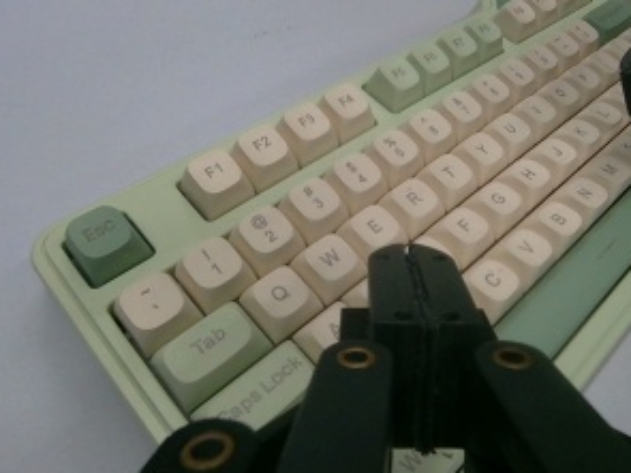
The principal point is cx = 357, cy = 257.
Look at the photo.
Query: Tell me the coordinates of the green Esc key in the camera's frame of reference, where the axes are x forward, y right, z down, in m.
Result: (0.129, -0.070, -0.003)
